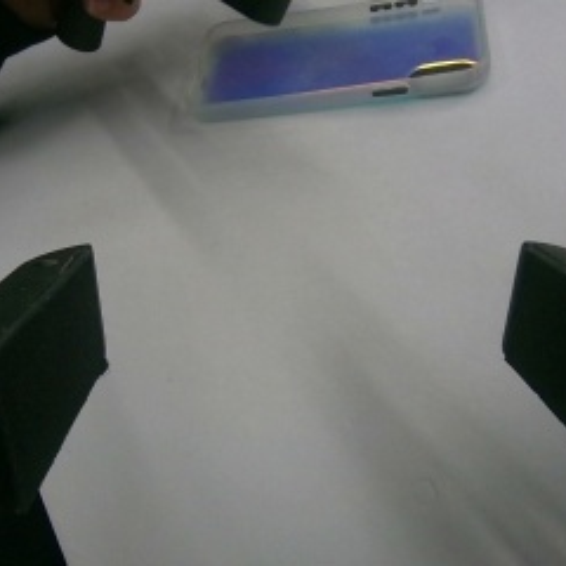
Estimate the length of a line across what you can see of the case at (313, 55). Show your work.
Actual span ≈ 15.1 cm
Opposite edges: (200, 67), (487, 39)
Apparent span = √((487 − 200)² + (67 − 39)²) = 288 px
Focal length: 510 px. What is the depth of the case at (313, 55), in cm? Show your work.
Distance from the camera = focal length × actual span / apparent span = 510 × 15.1 / 288 = 26.7 cm
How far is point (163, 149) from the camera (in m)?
0.26
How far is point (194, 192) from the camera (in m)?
0.24
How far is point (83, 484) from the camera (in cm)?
17.1
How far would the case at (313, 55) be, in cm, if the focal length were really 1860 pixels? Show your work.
Distance from the camera = focal length × actual span / apparent span = 1860 × 15.1 / 288 = 97.5 cm
